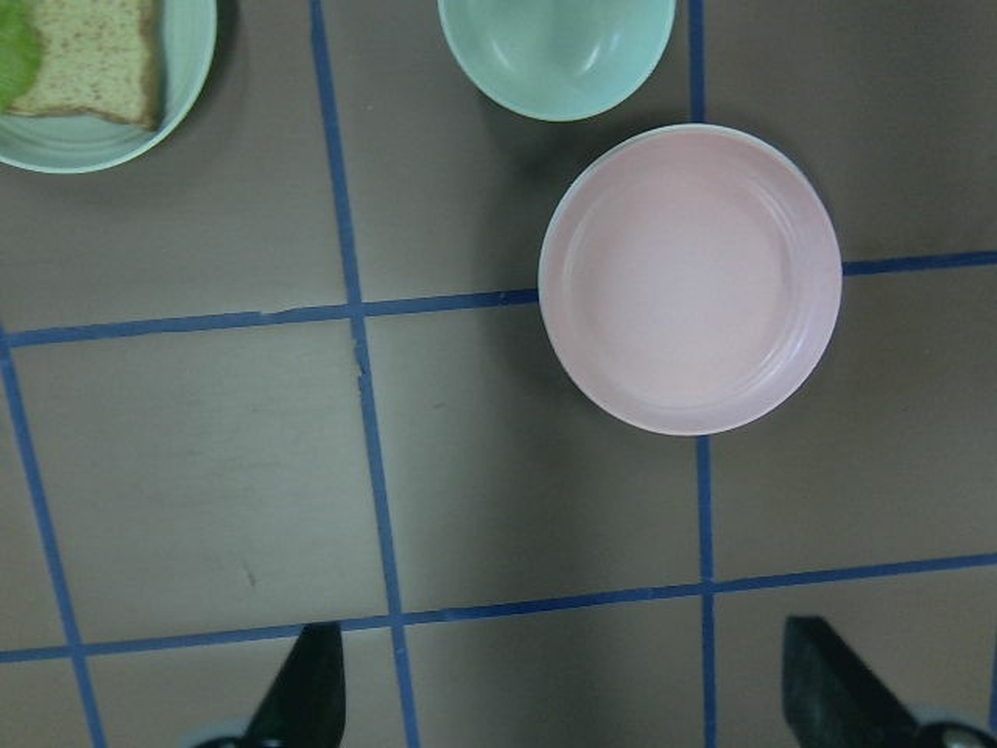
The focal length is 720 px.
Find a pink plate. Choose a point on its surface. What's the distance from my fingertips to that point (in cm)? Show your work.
Where the fingertips would meet: pixel (558, 636), depth ≈ 16.0 cm
Pink plate: pixel (690, 261), depth ≈ 50.4 cm
Forward = object depth − fingertip depth = 50.4 − 16.0 = 34.4 cm
Right of the fingertips ≈ 11.9 cm
Down from the fingertips ≈ -13.8 cm
Total distance = √(forward² + right² + down²) = √(34.4² + 11.9² + (-13.8)²) = 38.9 cm
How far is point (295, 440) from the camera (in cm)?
52.3
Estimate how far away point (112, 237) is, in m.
0.48
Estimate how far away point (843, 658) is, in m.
0.13
